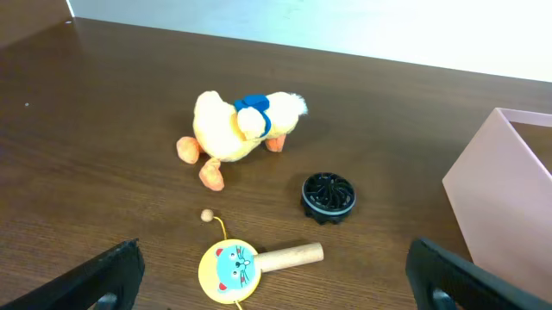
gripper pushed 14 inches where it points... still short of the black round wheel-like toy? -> no
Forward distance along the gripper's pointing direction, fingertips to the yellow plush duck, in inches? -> 7.6
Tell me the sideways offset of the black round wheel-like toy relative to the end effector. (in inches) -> right by 2.0
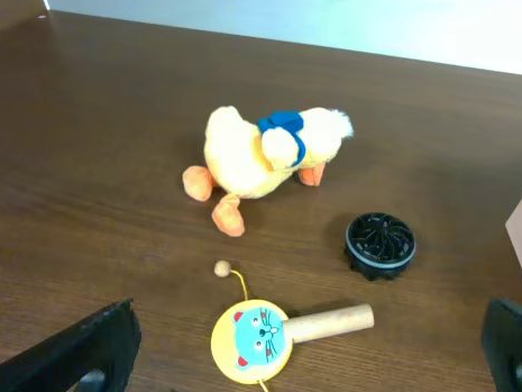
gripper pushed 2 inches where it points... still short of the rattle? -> yes
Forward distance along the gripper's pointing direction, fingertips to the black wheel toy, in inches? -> 5.9
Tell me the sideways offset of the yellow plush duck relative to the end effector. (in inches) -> left by 1.7
